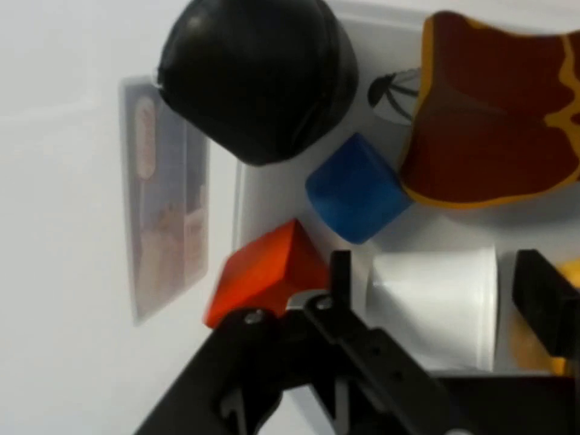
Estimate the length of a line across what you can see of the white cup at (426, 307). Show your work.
Actual span ~ 4.6 cm
Opposite edges: (365, 307), (497, 308)
Apparent span = sqrt((497 - 365)**2 + (308 - 307)**2) = 132 px
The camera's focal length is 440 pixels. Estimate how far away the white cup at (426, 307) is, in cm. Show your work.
Distance from the camera = focal length * actual span / apparent span = 440 * 4.6 / 132 = 15.3 cm
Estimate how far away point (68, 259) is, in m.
0.226
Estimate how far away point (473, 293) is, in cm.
14.9
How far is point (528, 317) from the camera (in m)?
0.152
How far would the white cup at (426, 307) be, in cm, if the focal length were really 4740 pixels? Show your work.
Distance from the camera = focal length * actual span / apparent span = 4740 * 4.6 / 132 = 165.2 cm
